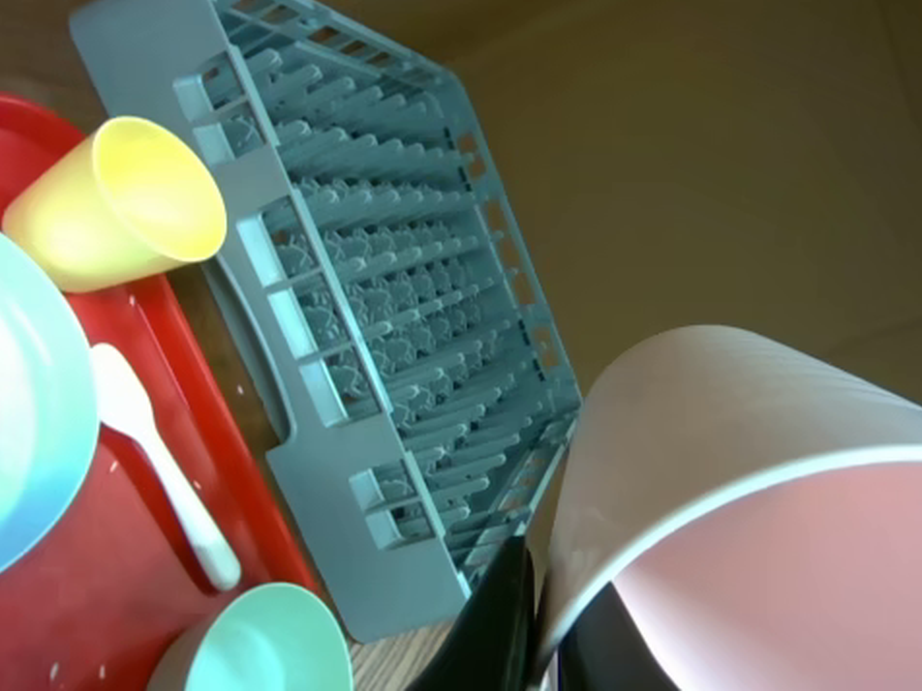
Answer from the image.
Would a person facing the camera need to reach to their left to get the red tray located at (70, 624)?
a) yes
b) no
b
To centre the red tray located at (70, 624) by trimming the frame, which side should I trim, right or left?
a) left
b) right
b
